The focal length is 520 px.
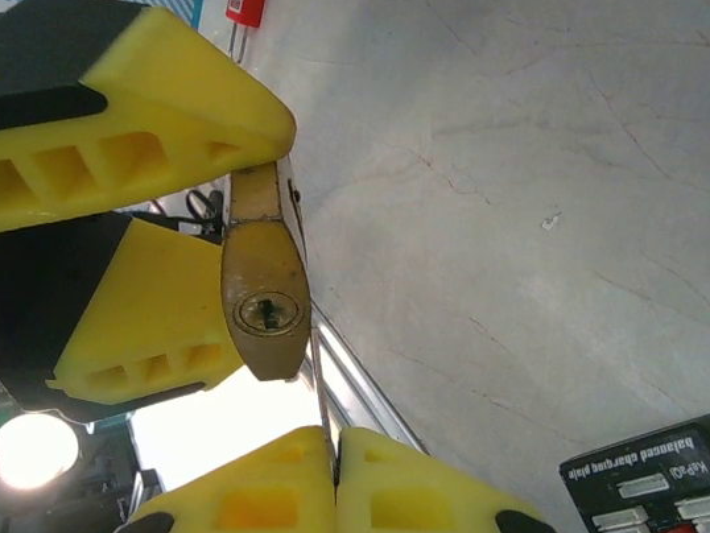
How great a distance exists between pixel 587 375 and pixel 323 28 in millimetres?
311

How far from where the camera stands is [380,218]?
0.357 m

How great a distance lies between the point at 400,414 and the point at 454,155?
0.565 feet

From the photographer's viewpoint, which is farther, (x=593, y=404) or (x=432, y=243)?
(x=432, y=243)

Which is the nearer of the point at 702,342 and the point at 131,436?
the point at 702,342

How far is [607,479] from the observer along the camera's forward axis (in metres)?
0.222

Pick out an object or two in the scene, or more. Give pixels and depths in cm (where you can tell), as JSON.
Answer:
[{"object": "padlock", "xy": [265, 288], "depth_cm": 10.0}, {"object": "key", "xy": [323, 413]}]

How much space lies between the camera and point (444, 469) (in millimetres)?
76

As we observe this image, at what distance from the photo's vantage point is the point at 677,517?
0.203 metres

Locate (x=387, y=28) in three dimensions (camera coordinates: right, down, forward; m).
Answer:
(0.021, -0.158, 0.343)

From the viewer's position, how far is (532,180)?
0.264 m

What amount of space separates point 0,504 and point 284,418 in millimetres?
669

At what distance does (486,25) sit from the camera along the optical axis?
0.922 feet

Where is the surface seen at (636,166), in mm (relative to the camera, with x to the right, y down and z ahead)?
(119, -42, 225)

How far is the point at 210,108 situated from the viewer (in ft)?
0.299

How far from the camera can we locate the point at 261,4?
47.1cm

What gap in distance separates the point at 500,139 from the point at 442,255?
7.4 cm

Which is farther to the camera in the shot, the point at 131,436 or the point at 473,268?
the point at 131,436
